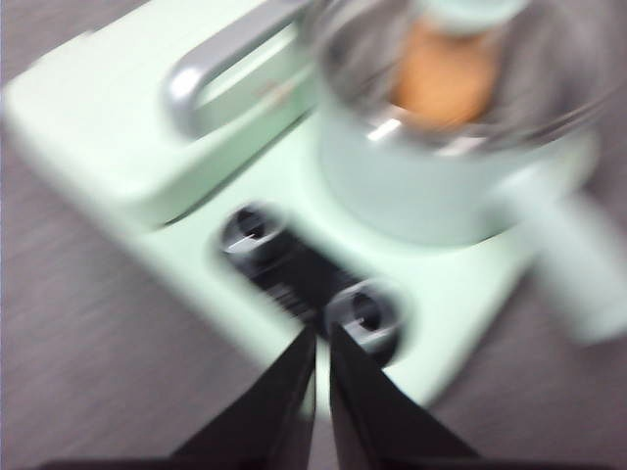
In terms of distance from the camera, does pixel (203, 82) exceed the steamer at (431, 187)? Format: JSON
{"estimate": true}
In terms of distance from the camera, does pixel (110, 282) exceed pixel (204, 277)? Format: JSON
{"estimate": true}
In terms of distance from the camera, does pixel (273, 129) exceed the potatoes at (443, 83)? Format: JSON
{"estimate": true}
